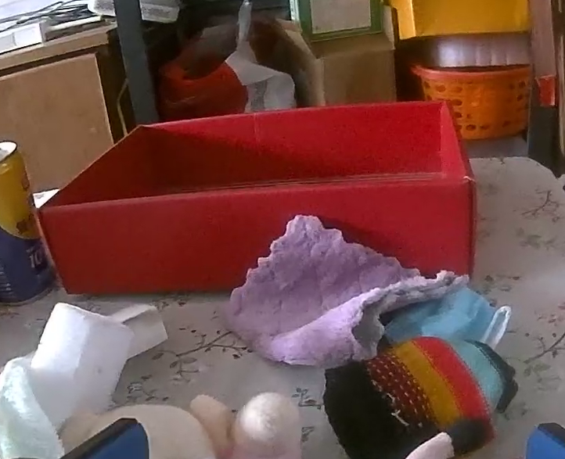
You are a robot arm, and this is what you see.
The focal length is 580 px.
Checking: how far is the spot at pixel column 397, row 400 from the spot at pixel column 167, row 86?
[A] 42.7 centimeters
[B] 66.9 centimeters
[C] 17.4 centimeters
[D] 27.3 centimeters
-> B
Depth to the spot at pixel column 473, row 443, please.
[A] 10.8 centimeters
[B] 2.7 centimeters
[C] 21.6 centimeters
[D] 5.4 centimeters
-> C
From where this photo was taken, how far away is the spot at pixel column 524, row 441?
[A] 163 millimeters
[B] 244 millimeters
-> B
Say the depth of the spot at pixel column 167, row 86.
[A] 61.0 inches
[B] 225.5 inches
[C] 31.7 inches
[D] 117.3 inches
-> C
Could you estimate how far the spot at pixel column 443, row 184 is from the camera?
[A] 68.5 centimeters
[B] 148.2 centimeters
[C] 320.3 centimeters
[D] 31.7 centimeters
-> D
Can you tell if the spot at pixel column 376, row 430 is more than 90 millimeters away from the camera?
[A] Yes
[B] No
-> A
